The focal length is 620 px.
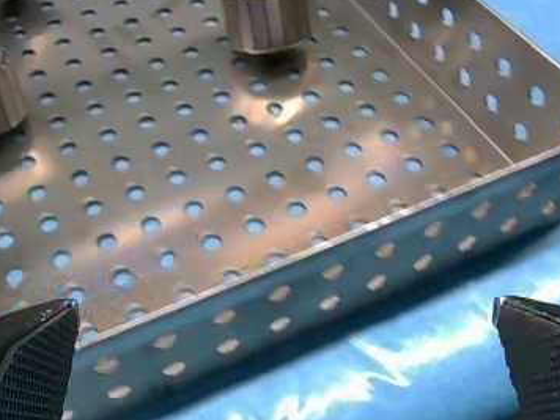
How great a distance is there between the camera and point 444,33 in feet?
0.772

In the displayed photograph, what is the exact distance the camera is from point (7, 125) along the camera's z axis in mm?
221

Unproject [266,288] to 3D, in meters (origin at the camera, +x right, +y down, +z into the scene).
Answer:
(-0.003, 0.020, 0.155)

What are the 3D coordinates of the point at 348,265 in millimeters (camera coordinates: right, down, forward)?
(18, 15, 166)

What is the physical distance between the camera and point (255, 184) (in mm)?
213

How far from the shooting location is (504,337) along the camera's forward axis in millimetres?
107

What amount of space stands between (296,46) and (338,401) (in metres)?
0.148

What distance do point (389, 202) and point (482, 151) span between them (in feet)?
0.140

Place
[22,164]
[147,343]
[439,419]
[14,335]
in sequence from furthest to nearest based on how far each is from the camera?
1. [22,164]
2. [439,419]
3. [147,343]
4. [14,335]

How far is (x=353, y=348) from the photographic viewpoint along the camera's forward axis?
18.4 centimetres

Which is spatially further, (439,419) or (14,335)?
(439,419)

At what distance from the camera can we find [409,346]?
0.186 meters

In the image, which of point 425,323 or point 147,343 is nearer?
point 147,343

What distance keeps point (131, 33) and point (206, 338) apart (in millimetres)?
155

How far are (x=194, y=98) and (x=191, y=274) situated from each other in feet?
0.257

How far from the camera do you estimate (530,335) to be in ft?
0.323

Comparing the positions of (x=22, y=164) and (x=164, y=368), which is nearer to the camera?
(x=164, y=368)

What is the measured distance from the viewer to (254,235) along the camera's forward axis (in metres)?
0.201

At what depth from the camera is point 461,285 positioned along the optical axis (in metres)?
0.198

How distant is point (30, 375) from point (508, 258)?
0.165 meters

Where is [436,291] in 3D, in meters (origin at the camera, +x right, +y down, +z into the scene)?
(0.048, 0.025, 0.196)

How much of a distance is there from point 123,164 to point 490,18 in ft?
0.433

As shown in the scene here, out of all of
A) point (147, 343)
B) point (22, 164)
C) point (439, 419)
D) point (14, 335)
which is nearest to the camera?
point (14, 335)
